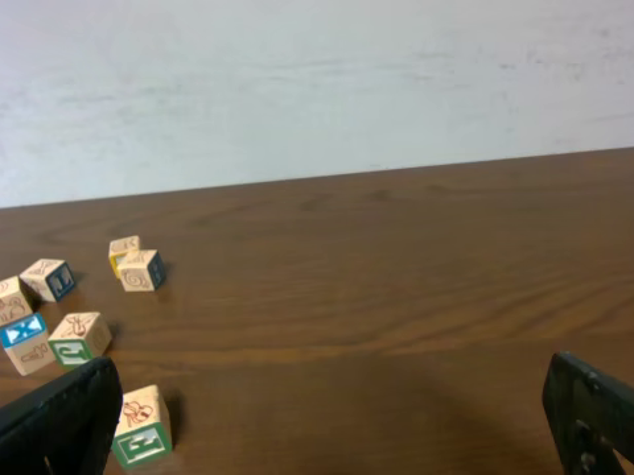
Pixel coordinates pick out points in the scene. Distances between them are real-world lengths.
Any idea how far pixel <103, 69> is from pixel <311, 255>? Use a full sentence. Measured in 3D, the distance from pixel <103, 69> to pixel <311, 255> is 35.2 cm.
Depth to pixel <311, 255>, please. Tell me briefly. The distance between the lens and pixel <311, 255> is 44.4 cm.
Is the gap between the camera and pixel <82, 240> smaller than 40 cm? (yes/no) No
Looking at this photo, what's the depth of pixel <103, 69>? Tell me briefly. Pixel <103, 69> lies at roughly 52.8 cm from the camera.
